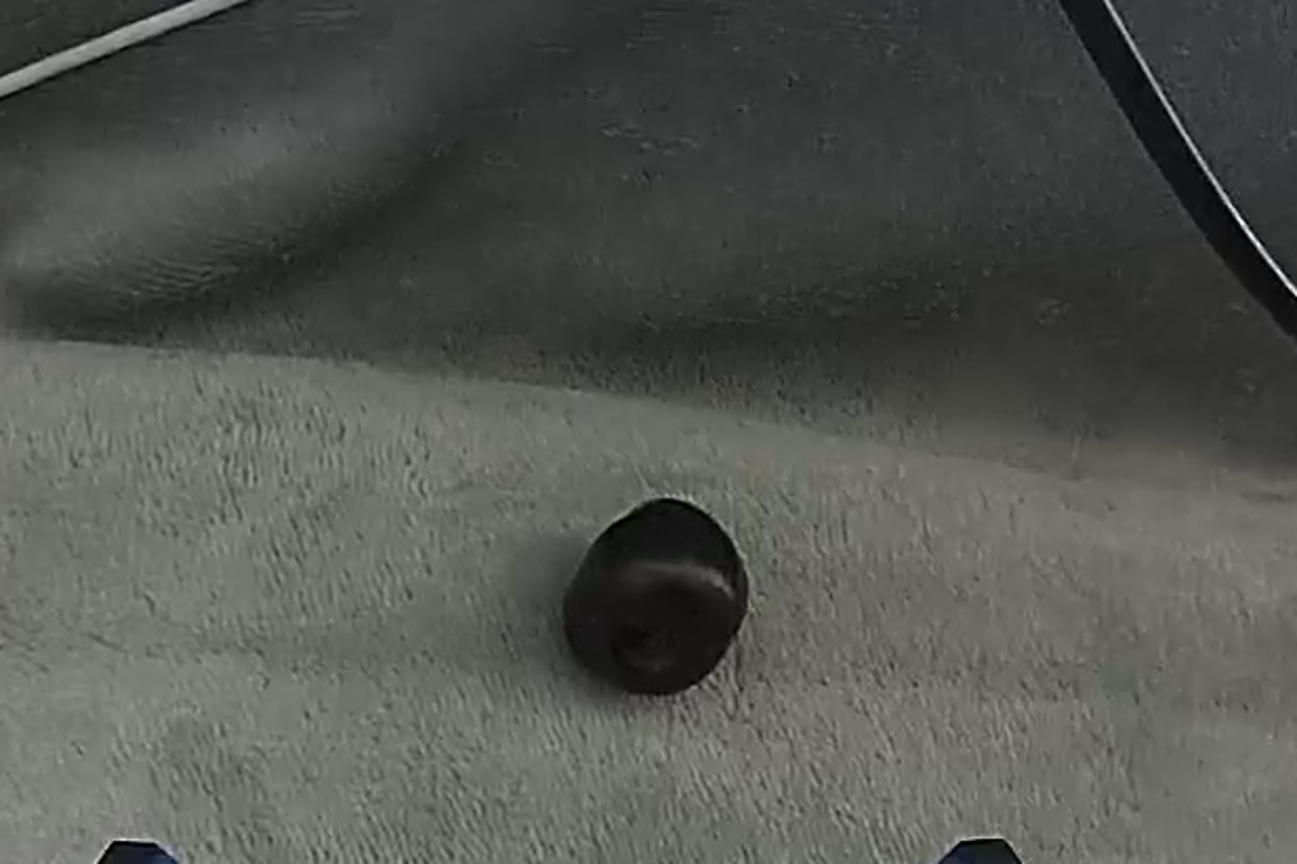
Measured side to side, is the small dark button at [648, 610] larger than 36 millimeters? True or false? False
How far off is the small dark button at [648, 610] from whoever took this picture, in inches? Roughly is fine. It's about 6 inches away.
